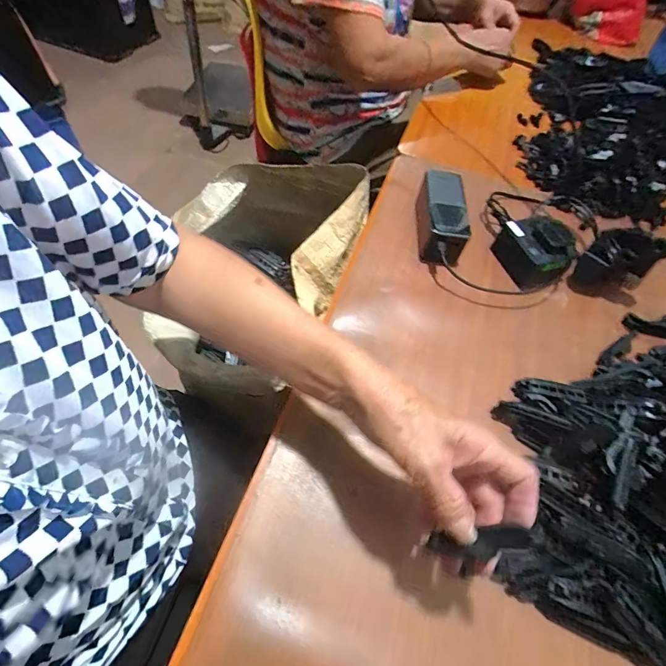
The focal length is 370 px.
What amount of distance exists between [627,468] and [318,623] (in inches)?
11.53

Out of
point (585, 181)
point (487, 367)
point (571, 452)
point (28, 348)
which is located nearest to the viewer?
point (28, 348)

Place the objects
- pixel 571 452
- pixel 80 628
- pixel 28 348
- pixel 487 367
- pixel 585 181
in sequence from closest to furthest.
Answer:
pixel 28 348, pixel 80 628, pixel 571 452, pixel 487 367, pixel 585 181

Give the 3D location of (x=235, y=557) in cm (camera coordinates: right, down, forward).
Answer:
(-7.9, 18.2, 30.1)

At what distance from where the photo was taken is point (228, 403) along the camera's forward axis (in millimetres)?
574

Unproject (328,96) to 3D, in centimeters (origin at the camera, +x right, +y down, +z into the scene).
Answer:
(-1.0, -50.5, 79.0)

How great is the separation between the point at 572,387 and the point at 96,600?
0.484 metres

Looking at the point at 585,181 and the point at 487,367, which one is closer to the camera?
the point at 487,367

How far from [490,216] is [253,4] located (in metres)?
0.632

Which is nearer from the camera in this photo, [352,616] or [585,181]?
[352,616]

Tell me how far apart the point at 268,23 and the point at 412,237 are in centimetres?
56.4

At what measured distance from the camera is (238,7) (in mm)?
2005

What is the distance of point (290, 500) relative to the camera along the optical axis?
0.331 metres

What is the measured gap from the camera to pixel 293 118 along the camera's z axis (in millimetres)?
861

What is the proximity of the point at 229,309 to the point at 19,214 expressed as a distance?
138 millimetres

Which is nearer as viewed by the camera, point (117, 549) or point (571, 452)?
point (117, 549)

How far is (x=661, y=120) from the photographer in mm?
709

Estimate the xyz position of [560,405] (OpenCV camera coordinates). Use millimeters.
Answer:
(235, 75, 383)

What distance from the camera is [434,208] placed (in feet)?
1.615

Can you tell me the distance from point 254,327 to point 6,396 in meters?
0.151

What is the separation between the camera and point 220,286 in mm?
298

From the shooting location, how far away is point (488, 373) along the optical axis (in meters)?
0.440

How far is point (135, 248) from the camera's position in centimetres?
27.3
